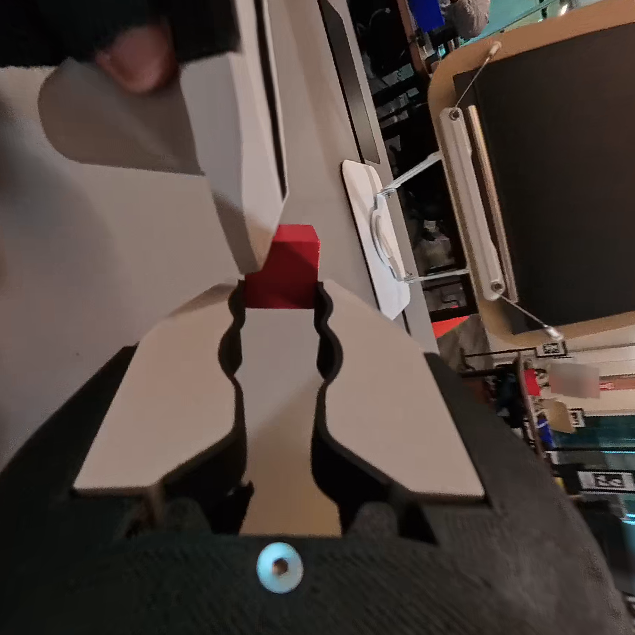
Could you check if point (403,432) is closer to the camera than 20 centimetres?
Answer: Yep
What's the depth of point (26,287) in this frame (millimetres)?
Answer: 144 millimetres.
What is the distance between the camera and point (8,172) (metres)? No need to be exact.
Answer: I'd estimate 0.14 metres.
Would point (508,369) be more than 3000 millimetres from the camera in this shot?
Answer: Yep
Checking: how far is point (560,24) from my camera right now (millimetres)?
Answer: 411 millimetres from the camera.
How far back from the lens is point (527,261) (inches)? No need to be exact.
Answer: 17 inches, roughly.
